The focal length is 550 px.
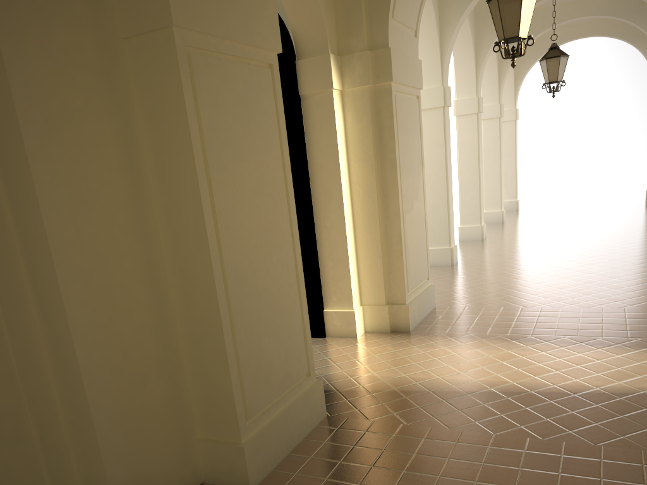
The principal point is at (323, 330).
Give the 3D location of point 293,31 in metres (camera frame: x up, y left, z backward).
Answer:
(4.05, 0.41, -7.49)

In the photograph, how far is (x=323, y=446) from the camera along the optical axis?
17.4ft

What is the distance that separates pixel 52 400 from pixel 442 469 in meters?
3.09

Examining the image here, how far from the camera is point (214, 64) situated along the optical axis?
13.6ft

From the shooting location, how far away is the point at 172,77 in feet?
12.7

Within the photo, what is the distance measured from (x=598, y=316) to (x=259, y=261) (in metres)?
5.82

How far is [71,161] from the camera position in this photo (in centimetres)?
359

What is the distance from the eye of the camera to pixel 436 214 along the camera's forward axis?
13.0 meters

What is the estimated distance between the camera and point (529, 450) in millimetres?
4826

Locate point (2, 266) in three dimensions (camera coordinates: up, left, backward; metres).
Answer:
(0.41, 2.04, -3.51)

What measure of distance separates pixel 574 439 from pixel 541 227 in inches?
558

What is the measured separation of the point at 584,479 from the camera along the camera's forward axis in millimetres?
4328

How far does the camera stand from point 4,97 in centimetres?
325

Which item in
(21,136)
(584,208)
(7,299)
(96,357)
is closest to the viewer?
(21,136)

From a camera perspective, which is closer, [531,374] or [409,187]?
[531,374]

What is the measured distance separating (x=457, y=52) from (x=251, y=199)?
1297 cm

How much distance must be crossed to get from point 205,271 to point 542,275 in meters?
8.82

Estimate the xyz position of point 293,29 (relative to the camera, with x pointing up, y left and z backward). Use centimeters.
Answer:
(406, 41, -747)

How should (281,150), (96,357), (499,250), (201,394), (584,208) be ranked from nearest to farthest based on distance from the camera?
(96,357), (201,394), (281,150), (499,250), (584,208)

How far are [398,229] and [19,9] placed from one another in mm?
5708

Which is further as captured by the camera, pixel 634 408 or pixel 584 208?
pixel 584 208

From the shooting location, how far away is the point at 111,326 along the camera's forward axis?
12.9 feet

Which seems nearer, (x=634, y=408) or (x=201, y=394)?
(x=201, y=394)
